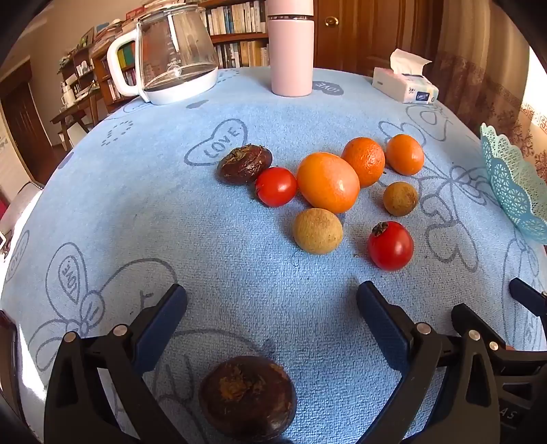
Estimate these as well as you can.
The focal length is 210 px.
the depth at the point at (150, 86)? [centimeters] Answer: 26.0
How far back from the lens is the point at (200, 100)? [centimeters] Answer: 26.5
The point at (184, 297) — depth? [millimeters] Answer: 103
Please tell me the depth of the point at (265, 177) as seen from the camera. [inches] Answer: 5.3
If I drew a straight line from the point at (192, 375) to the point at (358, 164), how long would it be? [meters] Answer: 0.165
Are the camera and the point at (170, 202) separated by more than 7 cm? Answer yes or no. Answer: Yes.
